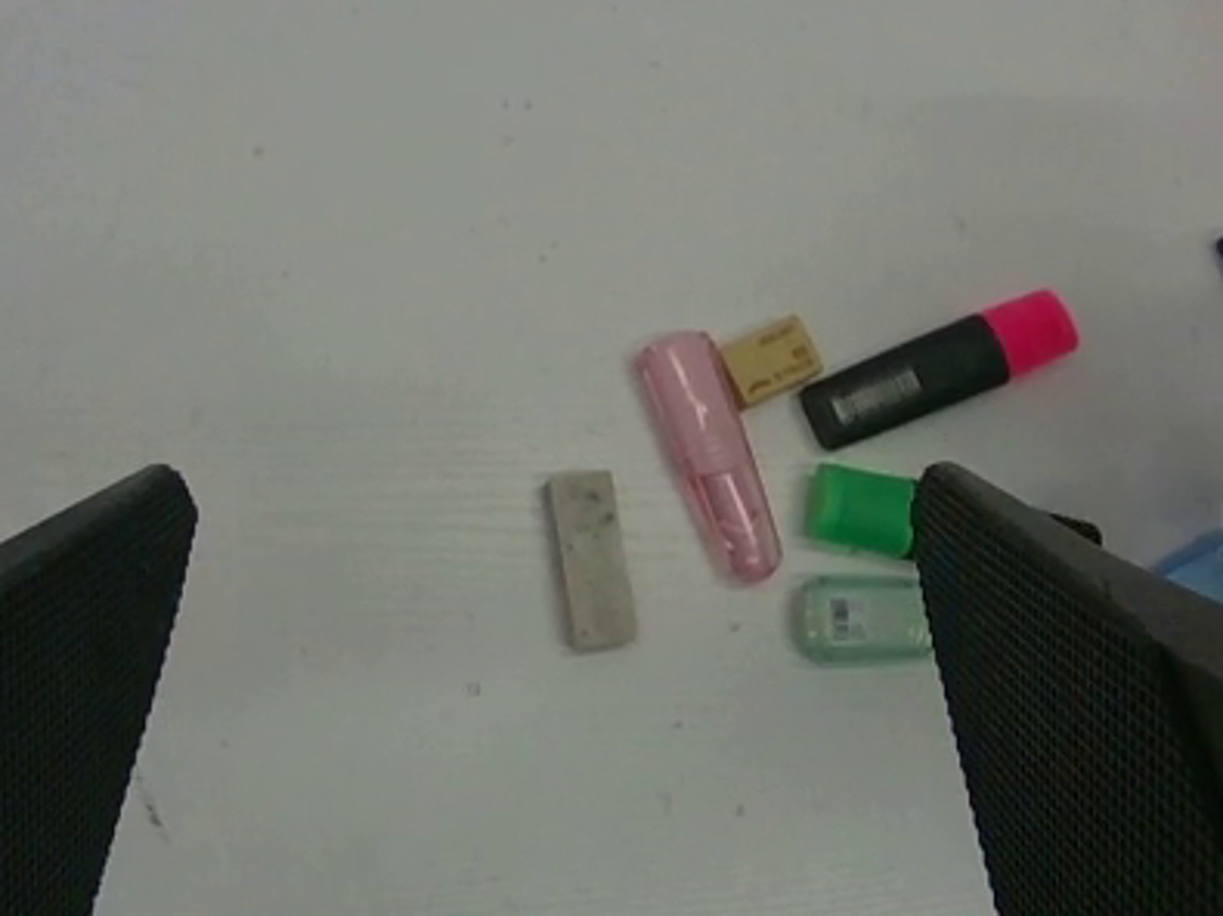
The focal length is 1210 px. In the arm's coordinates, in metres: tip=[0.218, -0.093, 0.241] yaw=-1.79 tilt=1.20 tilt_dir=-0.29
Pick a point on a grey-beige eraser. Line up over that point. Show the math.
Grey-beige eraser: pixel (602, 620)
Where the gripper would land: (420, 692)
Error right in the image: about 0.053 m
Error up in the image: about 0.022 m
Image right, in the arm's axes = (cos(yaw), sin(yaw)) = (cos(-1.79), sin(-1.79)) = (-0.217, -0.976)
Image up, in the arm's axes = (-sin(yaw), cos(yaw)) = (0.976, -0.217)
Move = error right * image right + error up * image up = 0.053 * (-0.217, -0.976) + 0.022 * (0.976, -0.217) = (0.010, -0.057) m
New position = tip + move = (0.218, -0.093) + (0.010, -0.057) = (0.228, -0.150) m
Distance to move = sqrt(0.010^2 + (-0.057)^2) = 0.058 m
Lined up to begin with (within 0.02 m)? 0.058 >= 0.02, so no
